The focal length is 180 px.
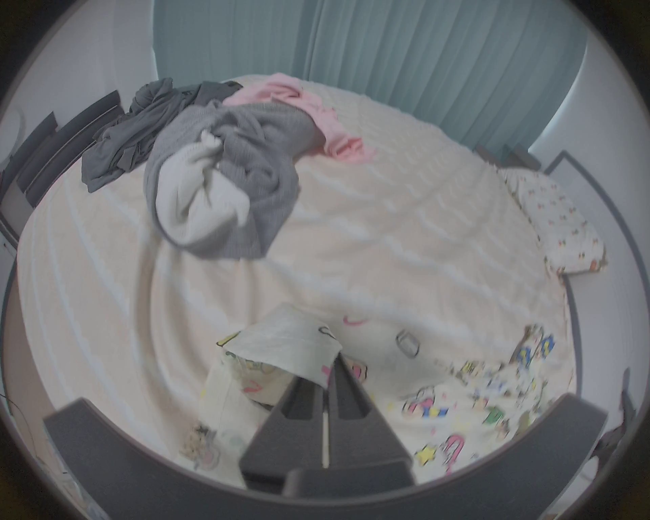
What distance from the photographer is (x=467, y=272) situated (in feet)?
0.707

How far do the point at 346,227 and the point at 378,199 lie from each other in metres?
0.083

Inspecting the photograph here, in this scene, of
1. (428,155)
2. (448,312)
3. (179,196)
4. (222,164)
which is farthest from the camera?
(428,155)

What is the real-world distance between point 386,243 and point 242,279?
0.537 feet

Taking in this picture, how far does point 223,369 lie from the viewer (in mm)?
110

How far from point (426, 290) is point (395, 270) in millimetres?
47

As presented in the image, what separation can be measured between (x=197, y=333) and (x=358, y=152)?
0.361 metres

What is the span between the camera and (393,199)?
253mm

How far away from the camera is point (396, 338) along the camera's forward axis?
0.144 m

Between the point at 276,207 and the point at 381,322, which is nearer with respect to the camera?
the point at 381,322

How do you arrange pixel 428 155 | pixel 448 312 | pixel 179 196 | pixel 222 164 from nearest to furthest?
pixel 179 196 → pixel 222 164 → pixel 448 312 → pixel 428 155

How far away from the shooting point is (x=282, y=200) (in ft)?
0.606

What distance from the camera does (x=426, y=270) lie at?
199 millimetres

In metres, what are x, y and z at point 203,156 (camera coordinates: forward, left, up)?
(0.139, 0.120, 0.103)

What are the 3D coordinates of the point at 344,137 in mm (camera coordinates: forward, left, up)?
(260, -36, 206)

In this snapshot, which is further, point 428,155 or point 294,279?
point 428,155

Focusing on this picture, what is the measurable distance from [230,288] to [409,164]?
414mm

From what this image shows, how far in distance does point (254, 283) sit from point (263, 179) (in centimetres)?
11.0

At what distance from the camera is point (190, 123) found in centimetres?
14.8

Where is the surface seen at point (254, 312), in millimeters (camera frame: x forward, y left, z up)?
(141, 59, -46)

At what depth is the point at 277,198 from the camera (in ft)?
0.597

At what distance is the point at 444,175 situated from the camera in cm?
36.7

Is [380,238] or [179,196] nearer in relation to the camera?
[179,196]
